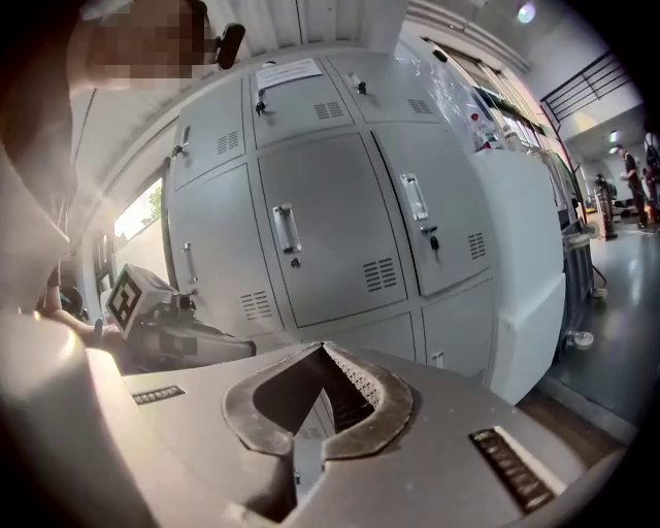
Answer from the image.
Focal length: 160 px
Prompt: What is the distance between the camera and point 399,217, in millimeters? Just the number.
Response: 324

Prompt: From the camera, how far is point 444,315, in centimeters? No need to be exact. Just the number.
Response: 32

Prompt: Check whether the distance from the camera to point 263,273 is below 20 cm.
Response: No.

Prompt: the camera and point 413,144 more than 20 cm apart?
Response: Yes.

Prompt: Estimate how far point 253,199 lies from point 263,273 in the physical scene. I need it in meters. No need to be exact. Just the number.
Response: 0.18

